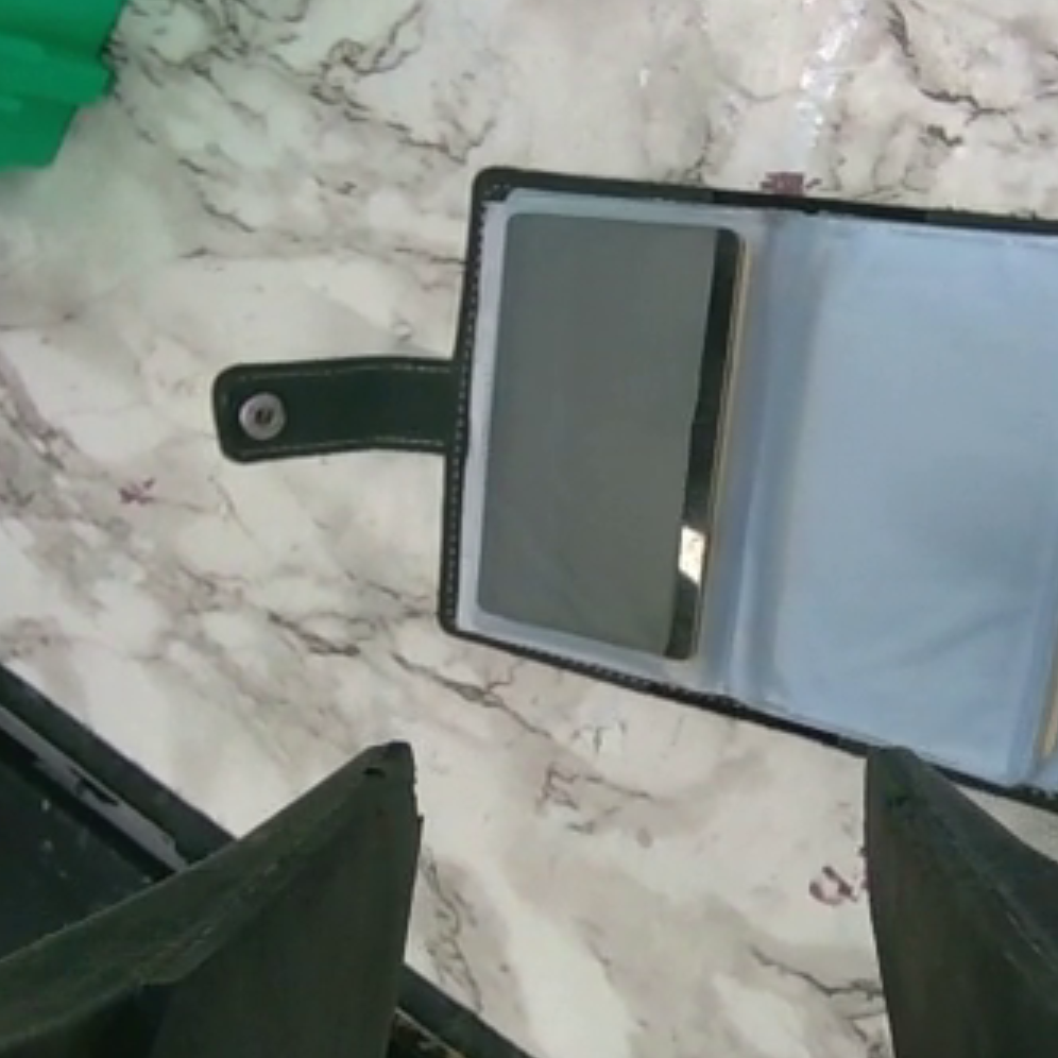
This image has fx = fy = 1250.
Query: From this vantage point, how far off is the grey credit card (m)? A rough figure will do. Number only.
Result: 0.25
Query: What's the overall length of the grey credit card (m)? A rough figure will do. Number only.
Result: 0.09
